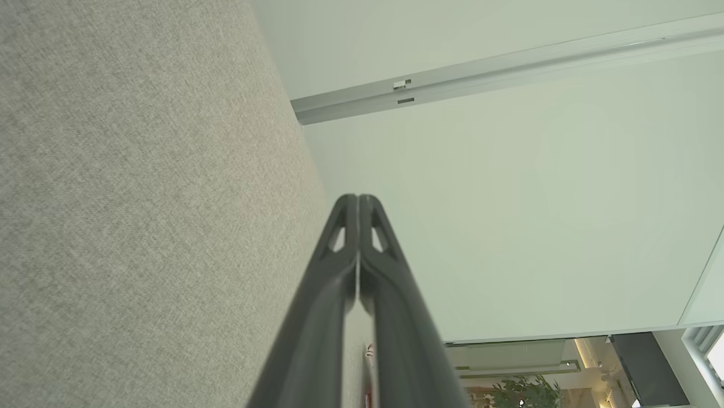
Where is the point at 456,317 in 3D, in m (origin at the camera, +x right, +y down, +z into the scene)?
(0.326, 0.390, 1.266)

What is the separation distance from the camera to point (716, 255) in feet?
3.147

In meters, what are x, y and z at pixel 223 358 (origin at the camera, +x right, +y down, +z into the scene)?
(-0.090, 0.101, 0.232)

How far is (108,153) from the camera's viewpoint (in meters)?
0.163

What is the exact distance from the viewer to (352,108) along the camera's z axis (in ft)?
2.521

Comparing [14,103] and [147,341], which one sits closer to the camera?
[14,103]

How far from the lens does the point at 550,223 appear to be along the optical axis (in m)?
0.939

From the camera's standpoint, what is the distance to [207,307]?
0.728ft

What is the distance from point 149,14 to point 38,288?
15.7 centimetres

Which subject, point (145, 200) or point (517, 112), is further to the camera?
point (517, 112)

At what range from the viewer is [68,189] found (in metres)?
0.143

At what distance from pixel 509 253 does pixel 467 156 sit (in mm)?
364

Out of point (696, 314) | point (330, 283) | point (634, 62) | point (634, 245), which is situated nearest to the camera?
point (330, 283)

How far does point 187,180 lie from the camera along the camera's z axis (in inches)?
8.43

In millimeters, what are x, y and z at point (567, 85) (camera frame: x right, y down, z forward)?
(397, -230, 692)

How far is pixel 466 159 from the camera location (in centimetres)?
83.8

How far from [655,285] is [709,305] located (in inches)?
9.22

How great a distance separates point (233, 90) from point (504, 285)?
1066 millimetres

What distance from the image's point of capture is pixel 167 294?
0.628ft

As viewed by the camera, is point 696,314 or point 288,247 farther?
point 696,314

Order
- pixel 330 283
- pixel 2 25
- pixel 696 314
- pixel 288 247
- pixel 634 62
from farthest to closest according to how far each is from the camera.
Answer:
pixel 696 314, pixel 634 62, pixel 288 247, pixel 2 25, pixel 330 283

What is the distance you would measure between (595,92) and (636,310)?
2.665ft

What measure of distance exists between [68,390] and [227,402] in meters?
0.111
